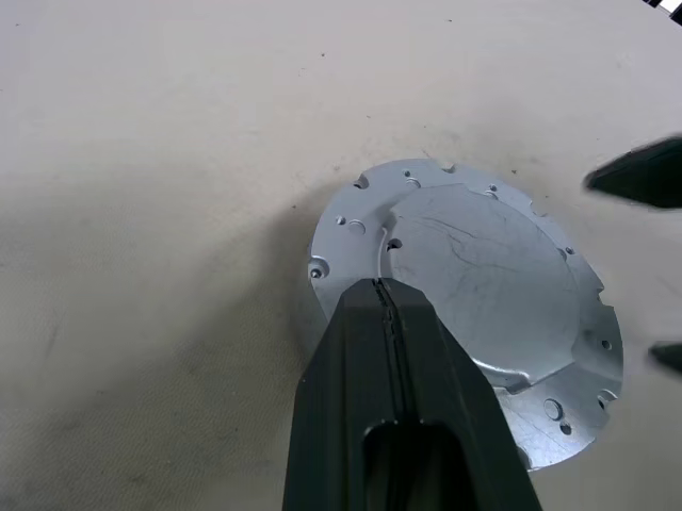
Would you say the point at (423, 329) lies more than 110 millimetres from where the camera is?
no
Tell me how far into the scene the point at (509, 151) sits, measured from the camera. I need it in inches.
approximately 8.0 inches
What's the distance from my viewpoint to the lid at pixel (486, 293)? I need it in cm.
approximately 11.1 centimetres
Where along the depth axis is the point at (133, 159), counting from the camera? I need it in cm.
approximately 13.7 centimetres
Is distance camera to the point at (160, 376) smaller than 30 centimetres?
yes
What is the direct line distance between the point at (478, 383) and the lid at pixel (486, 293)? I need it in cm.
approximately 5.1 centimetres
